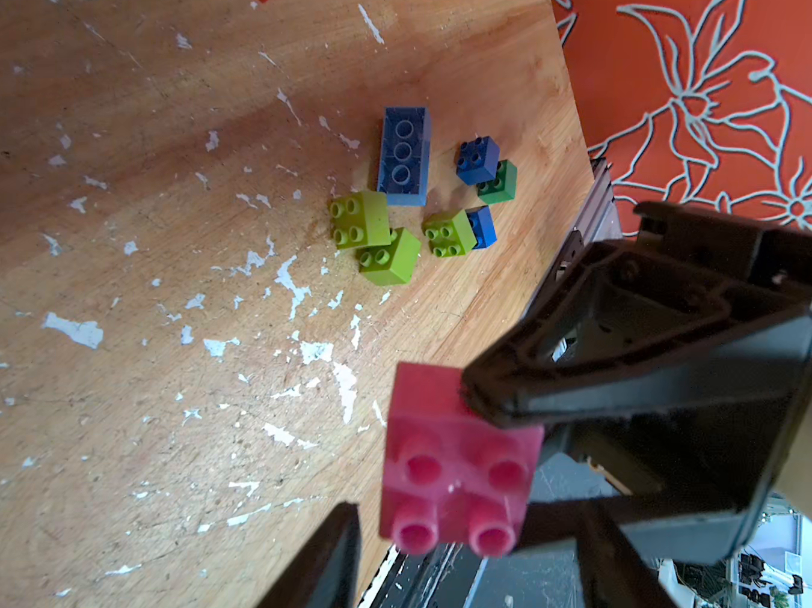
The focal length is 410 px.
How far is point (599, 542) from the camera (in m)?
0.079
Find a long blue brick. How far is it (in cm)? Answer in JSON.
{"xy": [403, 156], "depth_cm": 29.7}
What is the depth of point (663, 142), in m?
0.687
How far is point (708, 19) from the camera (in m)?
0.567
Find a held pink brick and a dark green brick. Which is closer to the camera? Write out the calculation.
Held pink brick: at (456, 442), depth ≈ 8.9 cm
Dark green brick: at (499, 181), depth ≈ 38.7 cm
Comparison: 8.9 < 38.7
Closer: held pink brick
